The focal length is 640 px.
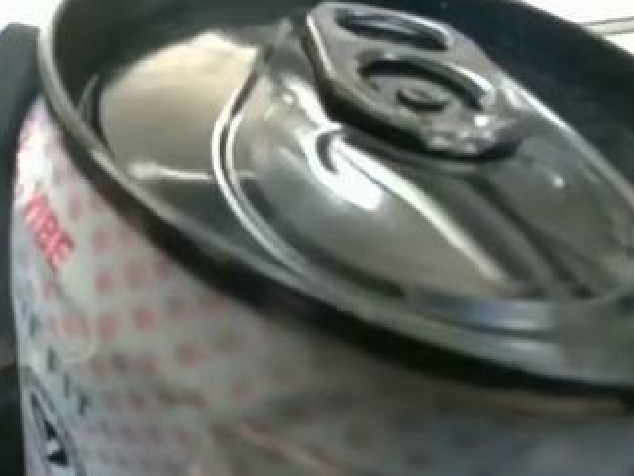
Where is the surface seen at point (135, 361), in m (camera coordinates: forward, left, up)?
(0.053, 0.016, -0.011)

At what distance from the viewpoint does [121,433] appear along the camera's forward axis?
0.185 feet

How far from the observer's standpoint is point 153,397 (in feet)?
0.177

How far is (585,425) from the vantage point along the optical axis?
0.054 metres

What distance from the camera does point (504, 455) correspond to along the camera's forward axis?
0.053 metres

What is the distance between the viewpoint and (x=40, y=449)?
0.063m

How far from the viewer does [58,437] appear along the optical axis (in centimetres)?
6.0

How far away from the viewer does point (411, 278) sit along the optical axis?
0.064m

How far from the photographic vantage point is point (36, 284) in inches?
2.18

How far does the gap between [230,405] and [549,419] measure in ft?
0.082

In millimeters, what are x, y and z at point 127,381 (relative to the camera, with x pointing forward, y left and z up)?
(54, 17, -13)

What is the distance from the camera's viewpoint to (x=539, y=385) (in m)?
0.051

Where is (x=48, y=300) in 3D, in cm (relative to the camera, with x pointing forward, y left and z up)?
(5.5, 2.4, -0.6)

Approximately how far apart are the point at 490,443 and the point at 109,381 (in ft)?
0.105
